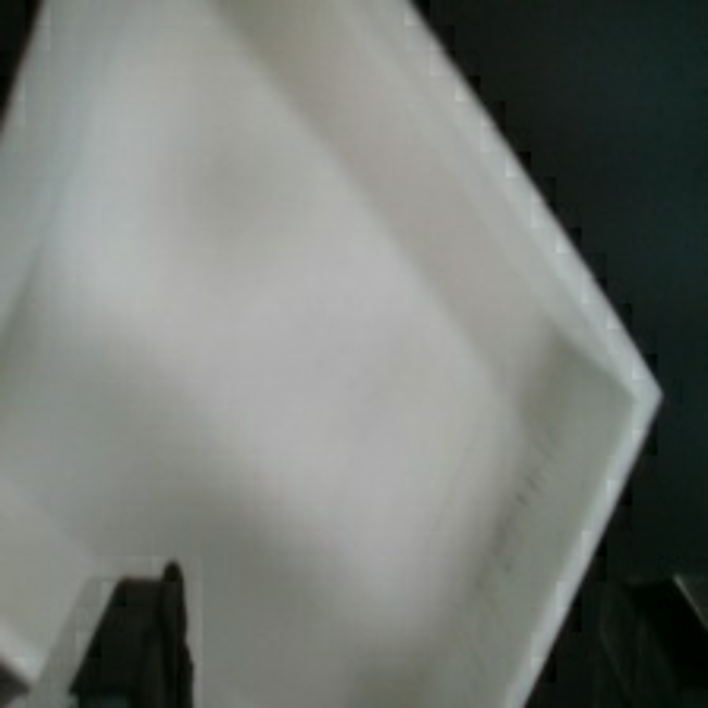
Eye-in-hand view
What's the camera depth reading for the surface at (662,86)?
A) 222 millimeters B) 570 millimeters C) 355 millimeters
A
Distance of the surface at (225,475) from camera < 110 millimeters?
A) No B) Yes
A
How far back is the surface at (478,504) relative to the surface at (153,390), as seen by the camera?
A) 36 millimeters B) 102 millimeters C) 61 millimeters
A
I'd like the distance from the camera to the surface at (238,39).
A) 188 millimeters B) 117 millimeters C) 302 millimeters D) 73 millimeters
A
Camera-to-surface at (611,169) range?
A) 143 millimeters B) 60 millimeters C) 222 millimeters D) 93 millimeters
C
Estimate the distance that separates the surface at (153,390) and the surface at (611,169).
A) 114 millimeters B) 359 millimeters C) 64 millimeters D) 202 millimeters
D
